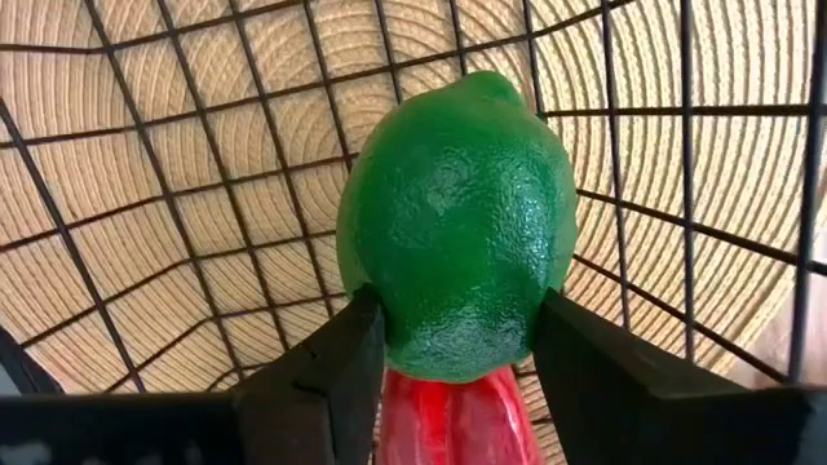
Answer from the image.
> To pick up the pebbled green pepper, how wide is it across? A rough figure will do.
About 6cm.
> Could you estimate how far the pebbled green pepper is from the camera? A rough figure will do.
About 9cm.
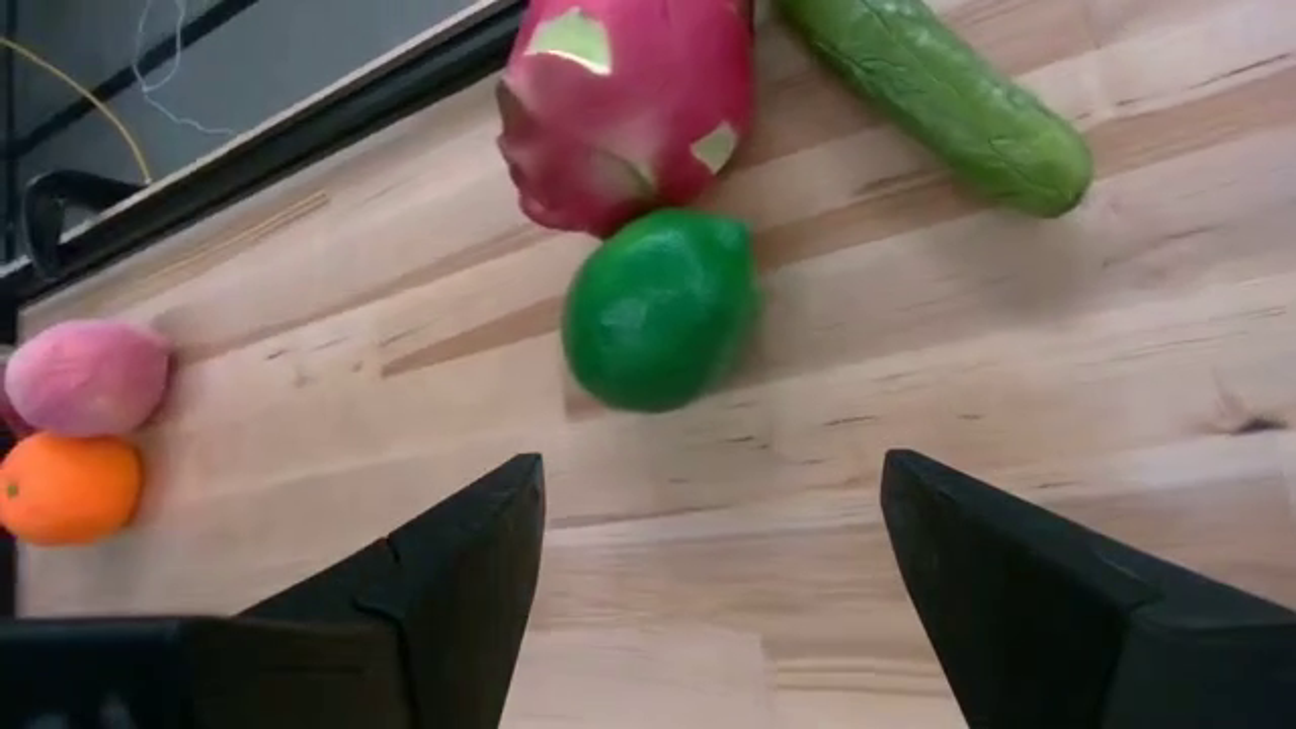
> To pick up the green round fruit at (x=659, y=310), how wide is it across? A rough figure will do.
About 7cm.
> Could you estimate how far the green round fruit at (x=659, y=310) is from the camera? A rough figure will do.
About 22cm.
